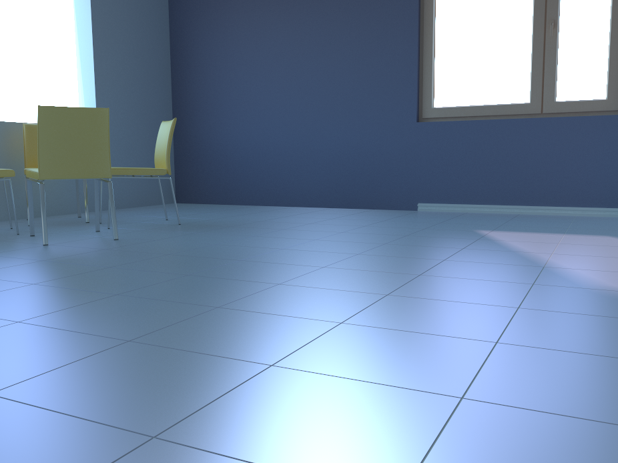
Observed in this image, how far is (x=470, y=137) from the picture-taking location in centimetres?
458

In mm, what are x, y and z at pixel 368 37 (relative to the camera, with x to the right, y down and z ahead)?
(485, -1590, 4856)

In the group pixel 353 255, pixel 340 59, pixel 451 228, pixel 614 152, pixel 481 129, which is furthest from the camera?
pixel 340 59

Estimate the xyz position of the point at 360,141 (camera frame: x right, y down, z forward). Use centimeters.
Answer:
(43, -76, 499)

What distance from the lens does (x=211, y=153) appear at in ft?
18.7

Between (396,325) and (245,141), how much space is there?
4218 millimetres

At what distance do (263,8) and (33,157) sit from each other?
7.76ft

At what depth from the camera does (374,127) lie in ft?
16.1

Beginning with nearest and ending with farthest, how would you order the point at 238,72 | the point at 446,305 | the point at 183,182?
the point at 446,305
the point at 238,72
the point at 183,182

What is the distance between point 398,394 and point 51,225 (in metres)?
3.50

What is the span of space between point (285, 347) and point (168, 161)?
2767mm

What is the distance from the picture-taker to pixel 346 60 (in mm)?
4963

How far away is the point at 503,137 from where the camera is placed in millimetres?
4461

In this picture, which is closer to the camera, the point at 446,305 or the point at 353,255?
the point at 446,305

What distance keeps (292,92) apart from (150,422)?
454cm

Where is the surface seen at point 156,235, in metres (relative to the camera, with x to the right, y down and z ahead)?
(-0.86, 0.02, 3.36)

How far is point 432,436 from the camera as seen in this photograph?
896 mm

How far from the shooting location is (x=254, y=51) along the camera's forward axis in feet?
17.6

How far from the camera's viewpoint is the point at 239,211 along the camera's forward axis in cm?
496

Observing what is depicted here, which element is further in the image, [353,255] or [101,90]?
[101,90]

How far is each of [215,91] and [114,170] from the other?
2.15m

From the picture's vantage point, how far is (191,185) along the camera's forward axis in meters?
5.85
